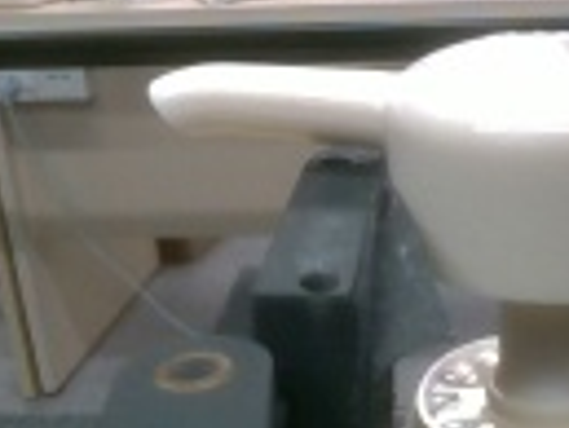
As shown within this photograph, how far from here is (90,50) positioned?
1130 mm

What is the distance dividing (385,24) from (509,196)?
100.5 centimetres

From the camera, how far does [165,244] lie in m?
2.225

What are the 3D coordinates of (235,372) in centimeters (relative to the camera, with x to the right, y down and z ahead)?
(-0.3, 1.1, 7.1)

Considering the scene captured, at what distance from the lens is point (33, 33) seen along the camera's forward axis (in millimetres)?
1133

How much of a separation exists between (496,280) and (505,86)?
0.052 ft

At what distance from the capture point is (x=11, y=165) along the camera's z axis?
1.752m

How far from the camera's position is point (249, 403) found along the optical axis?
6.7cm

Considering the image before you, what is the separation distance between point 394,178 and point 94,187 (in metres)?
1.686

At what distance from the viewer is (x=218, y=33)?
1097mm

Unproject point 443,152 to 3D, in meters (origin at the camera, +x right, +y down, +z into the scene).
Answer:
(0.013, -0.005, 0.076)

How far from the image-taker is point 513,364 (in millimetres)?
84

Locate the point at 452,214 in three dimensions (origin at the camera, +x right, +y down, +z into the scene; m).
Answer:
(0.014, 0.000, 0.078)

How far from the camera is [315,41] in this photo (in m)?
1.075

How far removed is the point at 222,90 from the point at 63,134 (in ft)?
5.431

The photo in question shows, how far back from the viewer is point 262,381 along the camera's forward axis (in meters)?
0.069
